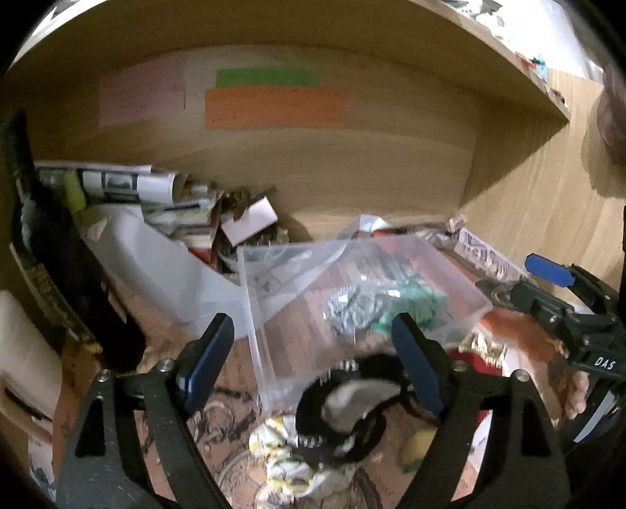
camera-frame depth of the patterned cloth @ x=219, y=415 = 17.3 cm
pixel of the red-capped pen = no red-capped pen visible
